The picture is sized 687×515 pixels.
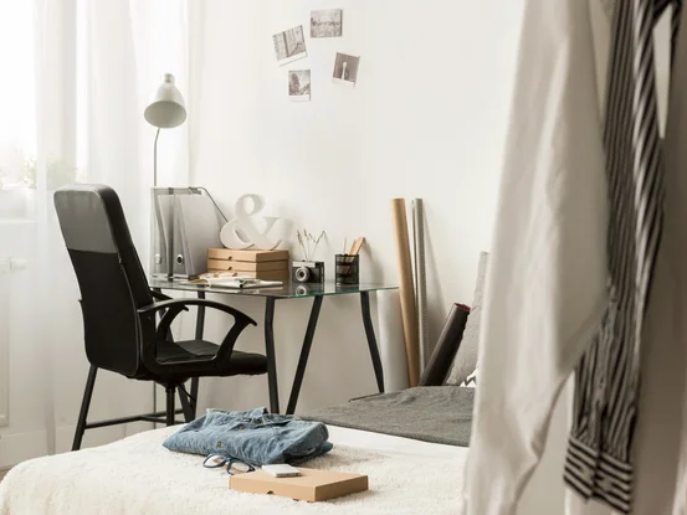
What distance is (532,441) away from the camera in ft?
2.93

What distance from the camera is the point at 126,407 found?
453 centimetres

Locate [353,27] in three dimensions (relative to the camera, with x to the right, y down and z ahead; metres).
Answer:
(0.04, -0.87, 4.16)

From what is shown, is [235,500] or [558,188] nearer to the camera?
[558,188]

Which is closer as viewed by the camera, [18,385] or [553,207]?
[553,207]

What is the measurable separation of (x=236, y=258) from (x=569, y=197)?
342 centimetres

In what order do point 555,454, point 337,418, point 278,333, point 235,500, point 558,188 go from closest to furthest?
point 558,188 < point 555,454 < point 235,500 < point 337,418 < point 278,333

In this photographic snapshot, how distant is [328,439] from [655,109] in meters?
1.80

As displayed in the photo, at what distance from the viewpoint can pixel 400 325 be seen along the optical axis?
12.8 ft

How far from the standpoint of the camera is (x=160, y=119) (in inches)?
169

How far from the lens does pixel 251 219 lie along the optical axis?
4.51 meters

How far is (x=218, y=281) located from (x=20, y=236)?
2.60 ft

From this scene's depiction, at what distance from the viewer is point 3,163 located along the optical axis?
4150 millimetres

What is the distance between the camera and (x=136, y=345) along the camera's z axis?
3.58 m

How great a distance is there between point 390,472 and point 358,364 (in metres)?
1.98

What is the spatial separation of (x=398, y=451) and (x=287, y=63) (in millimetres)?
2315

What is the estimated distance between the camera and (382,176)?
4.11 metres

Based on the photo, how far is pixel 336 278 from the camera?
408cm

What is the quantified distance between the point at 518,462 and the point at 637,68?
1.09 feet

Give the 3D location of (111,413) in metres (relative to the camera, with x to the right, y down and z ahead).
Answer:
(-0.94, 0.64, 4.49)

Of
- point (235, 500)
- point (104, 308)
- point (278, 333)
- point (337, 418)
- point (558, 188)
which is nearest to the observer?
point (558, 188)

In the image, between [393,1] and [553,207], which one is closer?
[553,207]

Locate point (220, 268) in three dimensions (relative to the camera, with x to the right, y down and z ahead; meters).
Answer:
(-0.48, 0.04, 4.31)
